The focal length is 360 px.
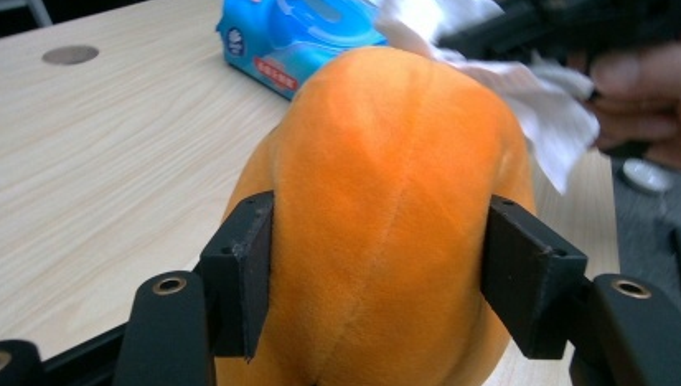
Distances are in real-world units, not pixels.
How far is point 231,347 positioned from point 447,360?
0.047 m

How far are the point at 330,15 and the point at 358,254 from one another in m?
0.304

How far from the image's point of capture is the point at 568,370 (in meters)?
0.174

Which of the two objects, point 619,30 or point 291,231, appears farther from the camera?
point 619,30

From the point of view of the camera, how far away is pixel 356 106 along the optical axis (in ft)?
0.265

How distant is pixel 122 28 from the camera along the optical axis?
1.398ft

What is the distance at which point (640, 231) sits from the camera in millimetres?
1142

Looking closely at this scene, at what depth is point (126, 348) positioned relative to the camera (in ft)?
0.160

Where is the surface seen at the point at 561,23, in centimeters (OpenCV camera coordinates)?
(7.8, -6.0, 12.5)

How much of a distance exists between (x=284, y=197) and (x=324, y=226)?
0.042ft

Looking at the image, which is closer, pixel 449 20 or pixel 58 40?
pixel 449 20

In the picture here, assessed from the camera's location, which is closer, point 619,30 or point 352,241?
point 352,241

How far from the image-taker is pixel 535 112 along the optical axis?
5.43 inches

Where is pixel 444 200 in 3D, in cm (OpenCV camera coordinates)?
(2.3, 0.2, 7.7)

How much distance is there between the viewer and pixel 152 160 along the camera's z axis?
10.26 inches

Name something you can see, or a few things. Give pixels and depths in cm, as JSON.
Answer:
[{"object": "plush", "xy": [389, 210], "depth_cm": 7.5}]

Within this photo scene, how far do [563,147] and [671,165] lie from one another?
108 millimetres

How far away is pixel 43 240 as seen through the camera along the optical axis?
204 mm
